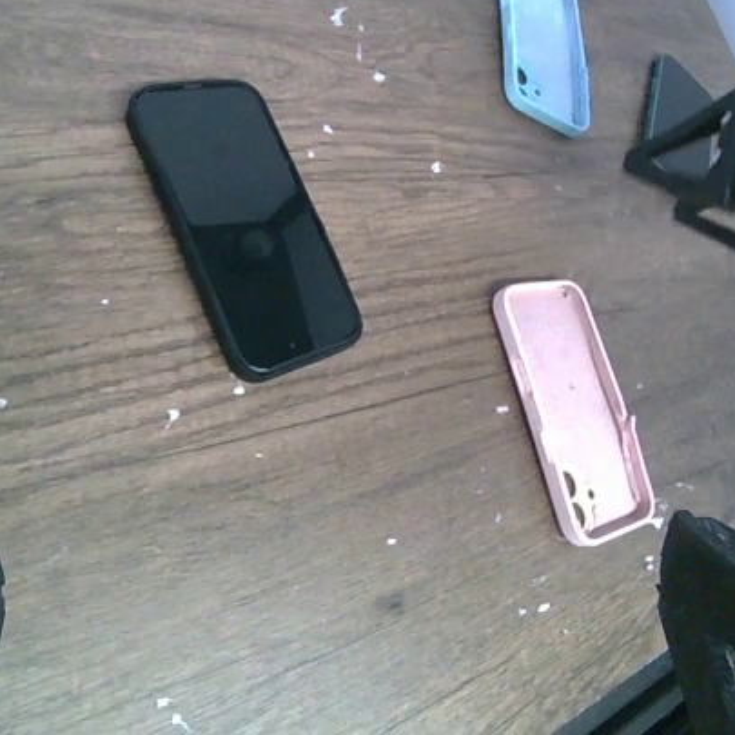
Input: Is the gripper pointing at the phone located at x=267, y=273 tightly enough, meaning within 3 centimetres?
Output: no
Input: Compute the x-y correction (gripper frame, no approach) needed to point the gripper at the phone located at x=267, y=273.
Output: left: 2.8 centimetres, then down: 5.8 centimetres
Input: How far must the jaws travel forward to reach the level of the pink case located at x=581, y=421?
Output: 28.6 centimetres
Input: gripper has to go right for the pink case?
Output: yes
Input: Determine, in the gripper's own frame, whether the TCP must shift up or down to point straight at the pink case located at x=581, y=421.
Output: down
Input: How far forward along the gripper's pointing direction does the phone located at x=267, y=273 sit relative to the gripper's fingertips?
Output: 24.4 centimetres
